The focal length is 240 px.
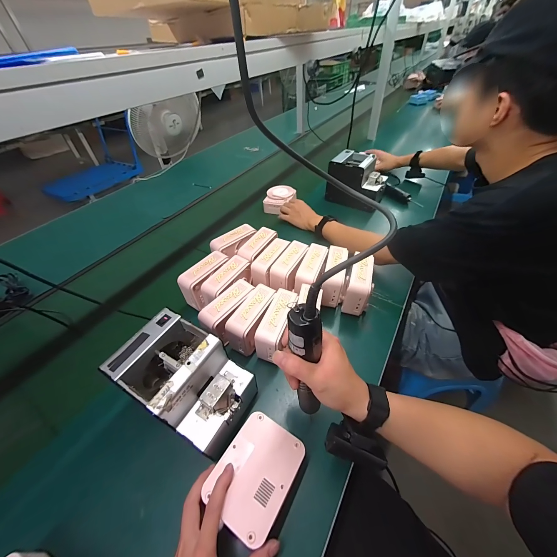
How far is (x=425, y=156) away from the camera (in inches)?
35.63

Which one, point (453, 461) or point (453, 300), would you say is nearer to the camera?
point (453, 461)

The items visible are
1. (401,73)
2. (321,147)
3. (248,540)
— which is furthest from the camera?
(401,73)

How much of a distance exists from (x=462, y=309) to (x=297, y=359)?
615 millimetres

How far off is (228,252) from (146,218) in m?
0.690

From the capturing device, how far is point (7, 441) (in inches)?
16.93

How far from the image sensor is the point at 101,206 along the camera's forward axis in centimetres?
96.4

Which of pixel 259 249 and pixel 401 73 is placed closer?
pixel 259 249

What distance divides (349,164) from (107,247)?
99.0 centimetres

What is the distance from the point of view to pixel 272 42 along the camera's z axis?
54.9cm

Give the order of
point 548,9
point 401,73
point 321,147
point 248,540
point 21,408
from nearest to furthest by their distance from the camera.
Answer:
1. point 248,540
2. point 548,9
3. point 21,408
4. point 321,147
5. point 401,73

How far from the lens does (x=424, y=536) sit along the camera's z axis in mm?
392

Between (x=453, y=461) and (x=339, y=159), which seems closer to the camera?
(x=453, y=461)

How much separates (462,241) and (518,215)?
4.90 inches

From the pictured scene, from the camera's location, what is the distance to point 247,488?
31.9 cm

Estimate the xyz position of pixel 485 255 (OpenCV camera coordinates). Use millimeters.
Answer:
(491, -55, 578)

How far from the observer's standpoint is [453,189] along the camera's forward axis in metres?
0.913

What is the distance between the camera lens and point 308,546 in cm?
32.6

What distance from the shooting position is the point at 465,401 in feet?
3.264

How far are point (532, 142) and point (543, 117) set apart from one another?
0.132 ft

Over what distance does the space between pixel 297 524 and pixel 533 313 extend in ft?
2.049

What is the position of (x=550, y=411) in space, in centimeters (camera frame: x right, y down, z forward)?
(112.2, 54.9, 100.6)

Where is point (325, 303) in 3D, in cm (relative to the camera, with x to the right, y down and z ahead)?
(11.1, 5.9, 57.2)
